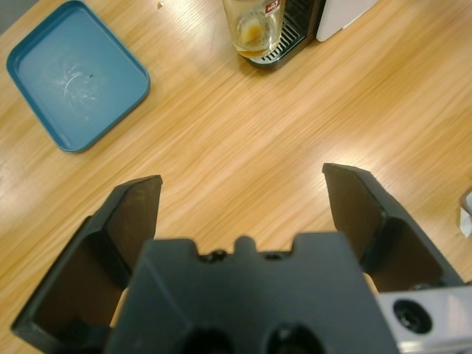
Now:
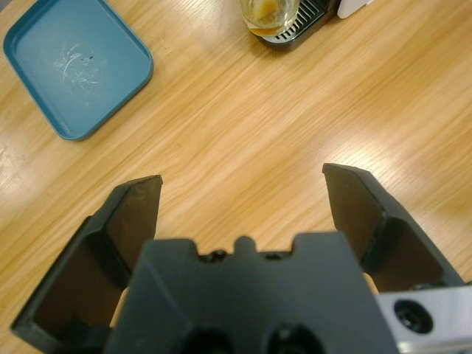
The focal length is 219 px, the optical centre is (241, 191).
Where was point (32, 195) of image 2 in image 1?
[31, 205]
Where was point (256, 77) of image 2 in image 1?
[245, 93]
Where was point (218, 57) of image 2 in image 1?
[210, 76]
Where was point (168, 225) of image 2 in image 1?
[164, 230]
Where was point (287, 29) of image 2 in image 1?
[272, 52]
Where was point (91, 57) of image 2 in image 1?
[91, 76]
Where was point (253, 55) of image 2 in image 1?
[242, 74]
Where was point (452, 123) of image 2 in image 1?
[424, 131]
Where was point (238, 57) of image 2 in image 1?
[228, 76]
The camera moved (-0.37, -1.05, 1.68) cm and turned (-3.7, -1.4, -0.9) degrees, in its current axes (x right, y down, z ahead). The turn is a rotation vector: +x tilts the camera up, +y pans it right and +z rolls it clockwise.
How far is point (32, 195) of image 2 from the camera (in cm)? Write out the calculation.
In image 1: (31, 205)
Lens distortion: small
Corrected for the turn = (31, 205) rotated by (3.7, 1.4, 0.9) degrees = (41, 188)
Shift in x = 41 − 32 = 9 px, too small to triangulate
Depth by eye ≈ 30.8 cm
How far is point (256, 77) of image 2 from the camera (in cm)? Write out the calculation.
In image 1: (245, 93)
Lens distortion: small
Corrected for the turn = (245, 93) rotated by (3.7, 1.4, 0.9) degrees = (252, 76)
Shift in x = 252 − 256 = -4 px, too small to triangulate
Depth by eye ≈ 28.0 cm
